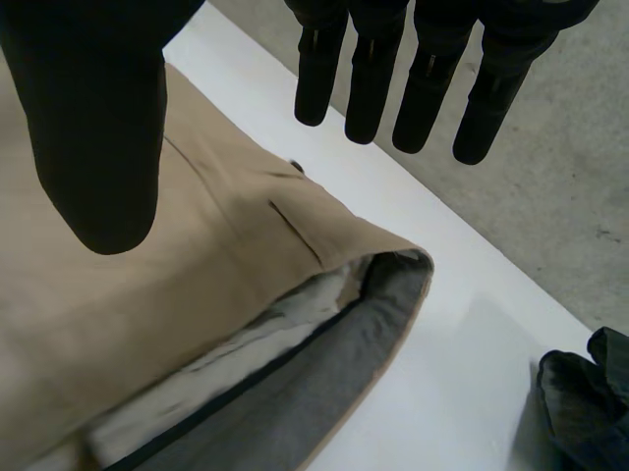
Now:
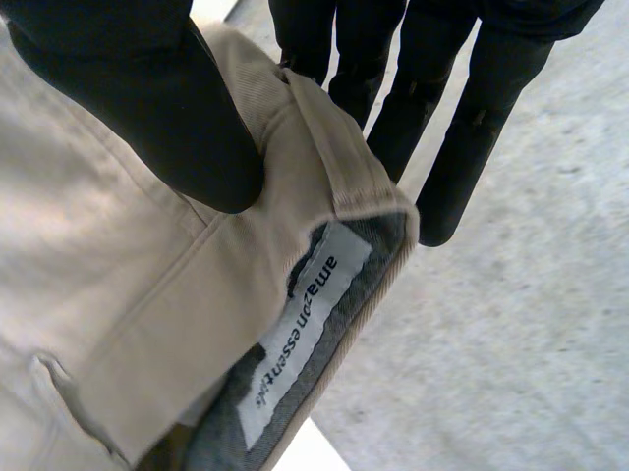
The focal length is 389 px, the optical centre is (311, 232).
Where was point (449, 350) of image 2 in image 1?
[595, 48]
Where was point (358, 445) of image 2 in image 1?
[466, 189]
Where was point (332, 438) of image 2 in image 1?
[435, 187]
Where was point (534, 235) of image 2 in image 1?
out of view
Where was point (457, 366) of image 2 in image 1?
[604, 67]
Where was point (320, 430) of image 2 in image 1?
[420, 181]
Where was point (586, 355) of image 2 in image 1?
out of view
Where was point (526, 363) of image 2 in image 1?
out of view
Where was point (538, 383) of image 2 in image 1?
out of view
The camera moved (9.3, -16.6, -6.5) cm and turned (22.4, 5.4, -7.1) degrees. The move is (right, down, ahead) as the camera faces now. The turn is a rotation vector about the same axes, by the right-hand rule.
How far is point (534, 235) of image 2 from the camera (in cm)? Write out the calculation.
Match in image 1: out of view, so can't triangulate
Estimated depth ≈ 53.8 cm
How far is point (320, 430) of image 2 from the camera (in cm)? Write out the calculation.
Match in image 1: (420, 181)
Lens distortion: small
Without the rotation = (420, 181) rotated by (-22.4, -5.4, 7.1) degrees = (380, 347)
Disparity in y = 347 − 430 = -83 px
Pixels from centre = 347 − 232 = 115 px
Depth = (focal length × move down − pixels from centre × move ahead) / disparity = (389 × (-16.6) − 115 × (-6.5)) / (-83) = (-6457.4 − (-747.5)) / (-83) = -5709.9 / (-83) = 68.8 cm
